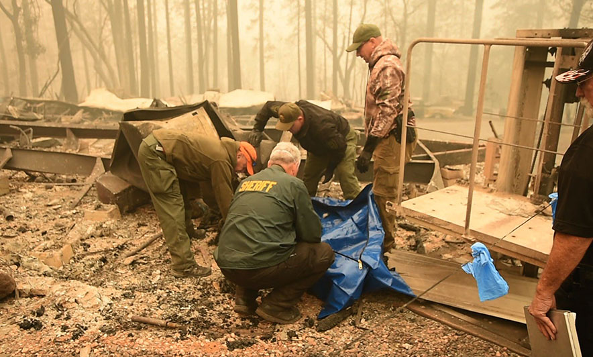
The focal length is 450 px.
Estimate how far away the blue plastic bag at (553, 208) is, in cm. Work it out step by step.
Endpoints: (551, 193), (554, 219)
Real size: about 16.2 cm
Size in the image = sqrt((554 - 551)^2 + (219 - 193)^2) = 26 px
Depth = focal length * real size / size in the image = 450 * 16.2 / 26 = 280.4 cm
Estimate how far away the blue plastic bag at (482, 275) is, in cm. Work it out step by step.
Endpoints: (471, 245), (501, 297)
Real size: about 33.1 cm
Size in the image = sqrt((501 - 471)^2 + (297 - 245)^2) = 60 px
Depth = focal length * real size / size in the image = 450 * 33.1 / 60 = 248.2 cm
